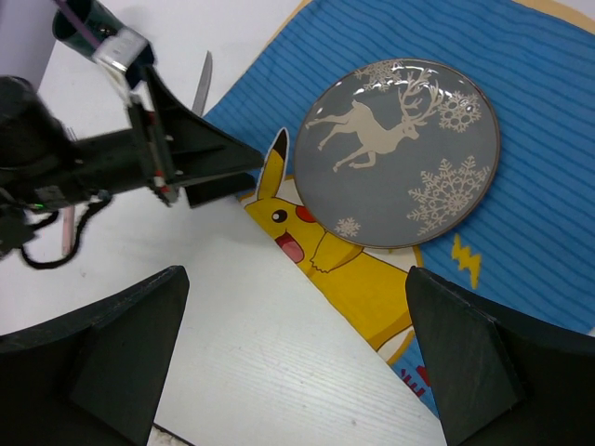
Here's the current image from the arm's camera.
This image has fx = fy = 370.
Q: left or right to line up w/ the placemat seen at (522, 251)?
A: right
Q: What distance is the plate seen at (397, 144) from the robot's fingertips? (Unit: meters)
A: approx. 0.290m
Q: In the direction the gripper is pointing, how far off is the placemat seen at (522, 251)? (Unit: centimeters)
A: approx. 11.7cm
